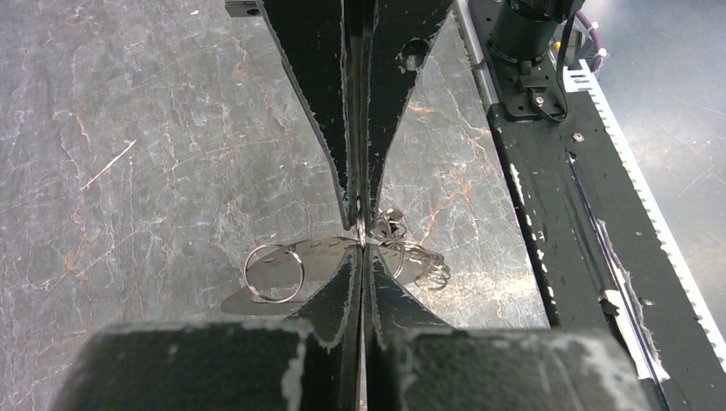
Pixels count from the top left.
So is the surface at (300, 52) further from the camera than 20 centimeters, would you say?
no
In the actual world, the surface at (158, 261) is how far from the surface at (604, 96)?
48.4 centimeters
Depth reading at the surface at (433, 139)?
38.6 centimeters
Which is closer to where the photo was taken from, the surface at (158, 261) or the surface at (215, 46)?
the surface at (158, 261)
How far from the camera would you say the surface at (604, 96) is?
40.8 centimeters
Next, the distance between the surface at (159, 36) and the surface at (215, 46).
7.5 centimeters
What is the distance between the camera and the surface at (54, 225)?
34.5 centimeters
